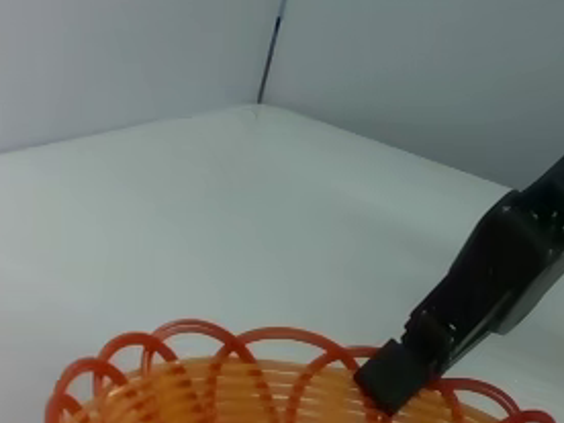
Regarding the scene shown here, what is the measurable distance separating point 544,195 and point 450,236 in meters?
0.366

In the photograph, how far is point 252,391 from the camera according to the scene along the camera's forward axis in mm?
379

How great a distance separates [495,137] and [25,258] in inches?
17.06

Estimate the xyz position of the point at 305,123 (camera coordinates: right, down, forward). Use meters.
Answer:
(0.017, -0.064, 0.897)

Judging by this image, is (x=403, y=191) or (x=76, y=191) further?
(x=403, y=191)

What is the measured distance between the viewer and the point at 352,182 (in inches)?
30.45

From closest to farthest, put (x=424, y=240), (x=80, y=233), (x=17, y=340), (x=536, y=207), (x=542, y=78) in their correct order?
1. (x=536, y=207)
2. (x=17, y=340)
3. (x=80, y=233)
4. (x=424, y=240)
5. (x=542, y=78)

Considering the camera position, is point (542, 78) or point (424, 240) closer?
point (424, 240)

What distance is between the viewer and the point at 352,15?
0.881 m

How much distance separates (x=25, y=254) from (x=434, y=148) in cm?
41.8

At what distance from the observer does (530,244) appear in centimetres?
35.3

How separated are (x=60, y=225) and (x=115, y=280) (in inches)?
2.35

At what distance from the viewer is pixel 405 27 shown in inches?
34.33

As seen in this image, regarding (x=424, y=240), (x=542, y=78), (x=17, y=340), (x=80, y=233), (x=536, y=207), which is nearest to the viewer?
(x=536, y=207)

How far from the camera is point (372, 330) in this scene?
1.821 feet

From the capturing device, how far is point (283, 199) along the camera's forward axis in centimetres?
70.4

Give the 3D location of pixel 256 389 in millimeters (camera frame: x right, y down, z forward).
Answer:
(-8, 55, 380)

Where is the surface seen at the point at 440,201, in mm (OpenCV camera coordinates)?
(100, -7, 787)

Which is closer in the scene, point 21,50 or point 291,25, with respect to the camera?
point 21,50

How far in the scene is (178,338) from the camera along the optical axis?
49.4cm

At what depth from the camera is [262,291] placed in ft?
1.857

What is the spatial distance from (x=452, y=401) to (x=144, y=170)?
0.344 meters

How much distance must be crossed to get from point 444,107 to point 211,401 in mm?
542
